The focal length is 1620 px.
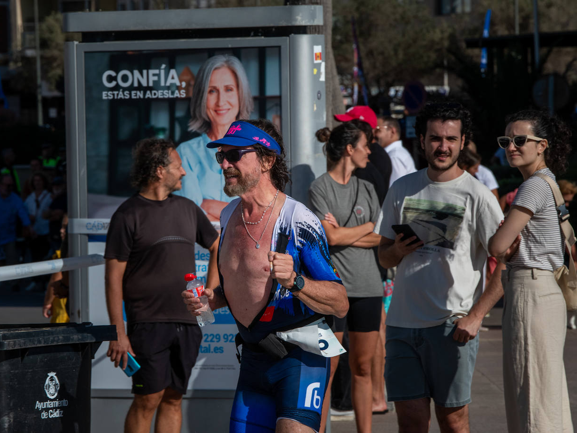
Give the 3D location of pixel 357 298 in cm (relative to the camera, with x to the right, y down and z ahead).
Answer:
(43, 52, 1024)

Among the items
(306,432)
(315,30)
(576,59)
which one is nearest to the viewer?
(306,432)

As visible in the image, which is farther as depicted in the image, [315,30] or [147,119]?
[315,30]

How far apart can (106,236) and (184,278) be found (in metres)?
1.39

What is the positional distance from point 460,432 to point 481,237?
967 mm

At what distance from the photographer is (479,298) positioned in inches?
317

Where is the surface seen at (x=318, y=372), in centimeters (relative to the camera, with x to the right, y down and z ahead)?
(12, 62, 650)

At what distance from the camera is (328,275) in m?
6.42

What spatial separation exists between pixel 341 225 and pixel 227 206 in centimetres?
325

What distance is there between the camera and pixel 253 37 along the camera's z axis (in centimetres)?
1020

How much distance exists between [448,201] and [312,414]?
6.28 feet

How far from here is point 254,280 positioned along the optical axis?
259 inches

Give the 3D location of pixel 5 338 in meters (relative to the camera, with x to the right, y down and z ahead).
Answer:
(-1.09, 0.47, 6.28)

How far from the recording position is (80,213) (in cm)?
1046

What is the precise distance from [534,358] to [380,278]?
2977mm

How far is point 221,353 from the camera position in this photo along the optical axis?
10.4m

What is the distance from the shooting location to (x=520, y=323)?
7.70m

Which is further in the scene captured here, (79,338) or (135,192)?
(135,192)

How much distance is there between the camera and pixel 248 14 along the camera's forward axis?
33.1ft

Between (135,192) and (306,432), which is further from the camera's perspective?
(135,192)

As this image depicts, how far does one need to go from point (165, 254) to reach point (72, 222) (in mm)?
1615

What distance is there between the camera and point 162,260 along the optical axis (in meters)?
8.91

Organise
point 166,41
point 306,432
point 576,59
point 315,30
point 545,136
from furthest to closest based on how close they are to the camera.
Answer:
point 576,59 → point 315,30 → point 166,41 → point 545,136 → point 306,432
